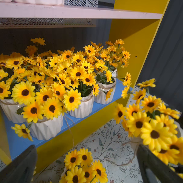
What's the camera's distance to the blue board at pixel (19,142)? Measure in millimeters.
Roughly 257 millimetres.
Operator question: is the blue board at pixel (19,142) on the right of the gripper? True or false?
False.
